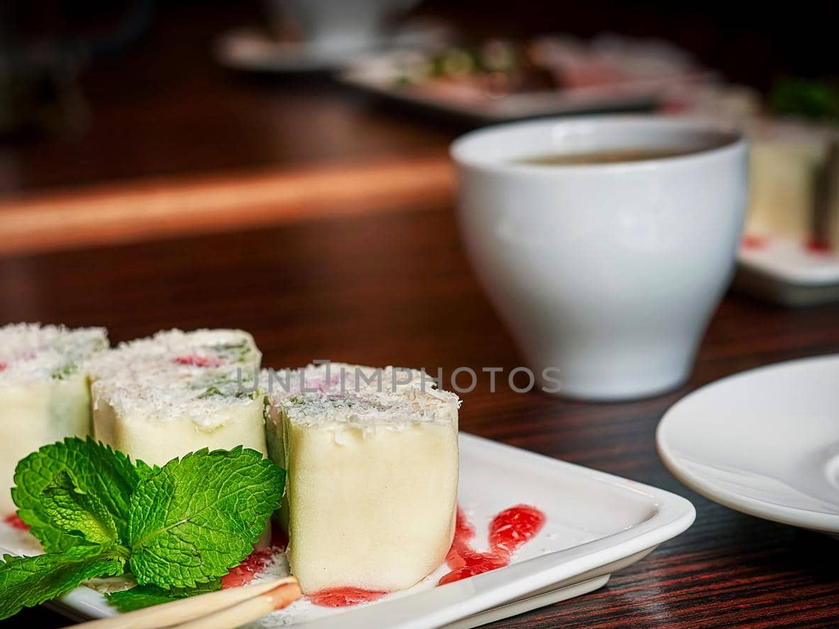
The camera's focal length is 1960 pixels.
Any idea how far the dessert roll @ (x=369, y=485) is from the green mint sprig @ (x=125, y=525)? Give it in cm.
5 cm
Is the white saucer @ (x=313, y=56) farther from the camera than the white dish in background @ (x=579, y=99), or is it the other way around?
the white saucer
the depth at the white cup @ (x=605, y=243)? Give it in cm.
51 cm
